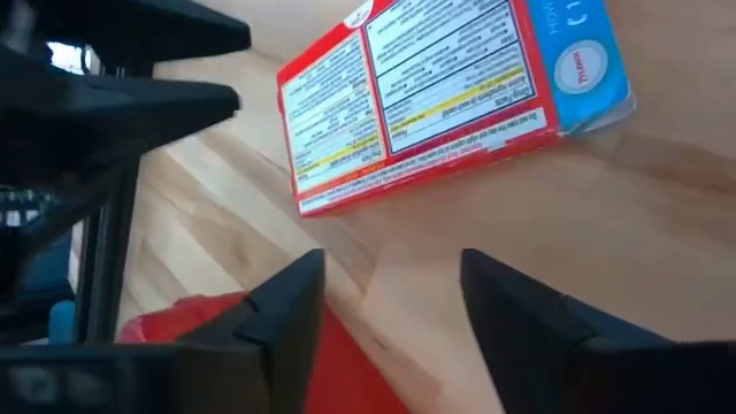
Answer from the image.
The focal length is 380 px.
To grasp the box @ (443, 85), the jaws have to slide right.
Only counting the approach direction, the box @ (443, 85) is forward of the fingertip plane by 5.2 centimetres.
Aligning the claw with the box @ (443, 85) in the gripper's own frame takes 1.8 centimetres to the right and 4.9 centimetres up.
